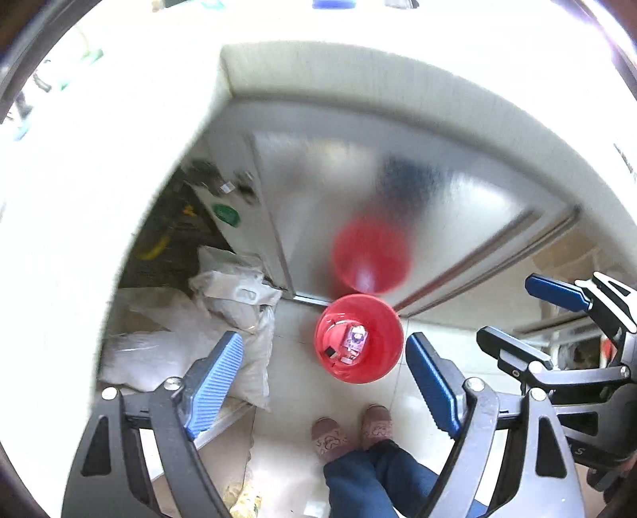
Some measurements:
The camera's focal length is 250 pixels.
How far from the camera would you say point (x=300, y=358) is?
0.745 m.

From the camera, how far is point (x=241, y=323)?
0.581 m.

Tell me if point (x=281, y=97) is beyond 0.067 m from the camera. (Y/N)
Y.

Distance of point (x=440, y=405) relative to point (x=281, y=97)?
0.199 m.

Which one is more in the foreground, point (x=440, y=405) or point (x=460, y=121)?
Point (x=440, y=405).

